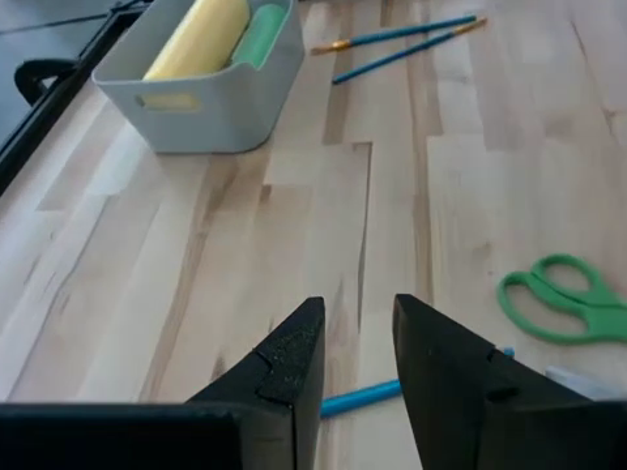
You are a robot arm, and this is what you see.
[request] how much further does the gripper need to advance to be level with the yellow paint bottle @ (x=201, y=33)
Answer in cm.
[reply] 30 cm.
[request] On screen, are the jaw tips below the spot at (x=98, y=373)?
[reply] No.
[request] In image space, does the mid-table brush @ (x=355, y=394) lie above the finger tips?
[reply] No.
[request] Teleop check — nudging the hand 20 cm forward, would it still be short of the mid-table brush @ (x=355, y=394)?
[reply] No.
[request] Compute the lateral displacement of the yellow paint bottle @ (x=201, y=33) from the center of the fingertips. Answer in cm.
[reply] 11 cm to the left.
